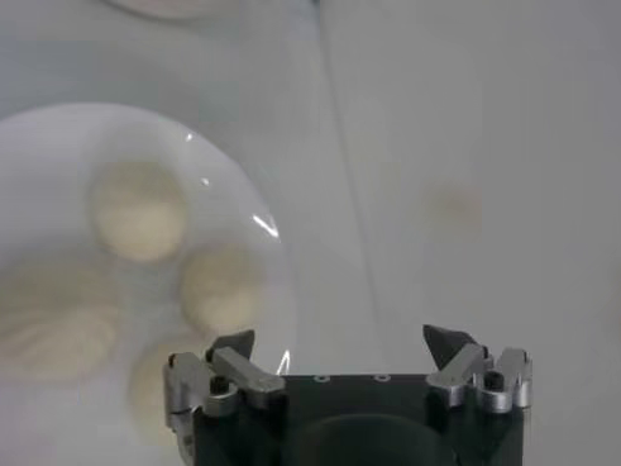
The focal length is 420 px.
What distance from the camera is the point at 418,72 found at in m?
0.557

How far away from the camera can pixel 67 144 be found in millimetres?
313

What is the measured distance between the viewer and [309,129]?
55.8cm

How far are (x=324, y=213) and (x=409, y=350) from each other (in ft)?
0.729

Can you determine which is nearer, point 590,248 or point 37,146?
point 37,146

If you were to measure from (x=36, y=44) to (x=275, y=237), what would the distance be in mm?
260

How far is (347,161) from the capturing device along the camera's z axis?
0.611m

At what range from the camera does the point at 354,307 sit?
55.7 cm

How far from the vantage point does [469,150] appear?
516 mm

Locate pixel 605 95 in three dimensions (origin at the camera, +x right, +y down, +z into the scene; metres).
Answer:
(0.313, -0.145, 0.430)

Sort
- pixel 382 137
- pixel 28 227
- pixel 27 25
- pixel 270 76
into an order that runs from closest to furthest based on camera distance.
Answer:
1. pixel 28 227
2. pixel 27 25
3. pixel 270 76
4. pixel 382 137

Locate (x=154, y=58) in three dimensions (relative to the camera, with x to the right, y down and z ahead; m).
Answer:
(-0.148, -0.165, 0.402)

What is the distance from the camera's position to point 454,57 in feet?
1.731

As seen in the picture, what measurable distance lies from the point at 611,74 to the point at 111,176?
0.500m

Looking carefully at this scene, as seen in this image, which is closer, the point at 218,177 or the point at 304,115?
the point at 218,177

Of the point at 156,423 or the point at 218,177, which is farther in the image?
the point at 218,177

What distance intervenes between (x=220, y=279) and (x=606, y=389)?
16.66 inches

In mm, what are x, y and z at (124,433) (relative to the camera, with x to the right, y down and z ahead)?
(-139, 150, 310)

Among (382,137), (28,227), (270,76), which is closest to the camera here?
(28,227)

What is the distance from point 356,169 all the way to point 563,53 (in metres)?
0.287

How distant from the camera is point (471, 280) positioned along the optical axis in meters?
0.517

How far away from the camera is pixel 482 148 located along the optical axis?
1.665 feet

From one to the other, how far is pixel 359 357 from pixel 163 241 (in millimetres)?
304
